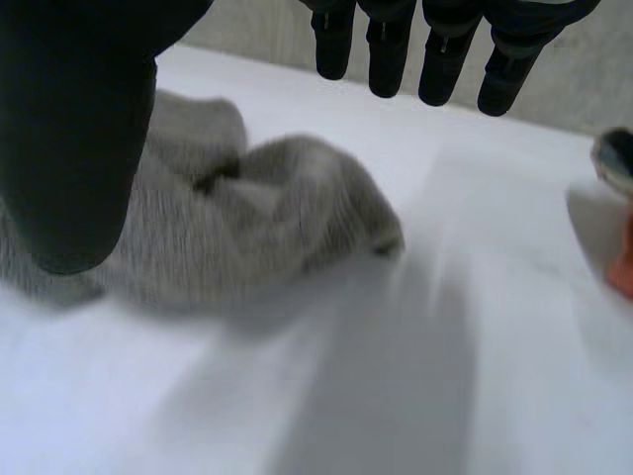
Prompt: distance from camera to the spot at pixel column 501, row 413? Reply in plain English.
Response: The camera is separated from the spot at pixel column 501, row 413 by 6.9 inches.

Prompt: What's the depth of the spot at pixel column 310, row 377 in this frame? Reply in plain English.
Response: The estimated depth of the spot at pixel column 310, row 377 from the camera is 7.1 inches.

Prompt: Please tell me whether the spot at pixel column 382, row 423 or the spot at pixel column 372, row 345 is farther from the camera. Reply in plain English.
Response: Of the spot at pixel column 382, row 423 and the spot at pixel column 372, row 345, the one farther from the camera is the spot at pixel column 372, row 345.

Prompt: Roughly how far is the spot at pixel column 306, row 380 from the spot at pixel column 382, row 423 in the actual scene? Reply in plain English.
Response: The Euclidean distance from the spot at pixel column 306, row 380 to the spot at pixel column 382, row 423 measures 1.5 inches.

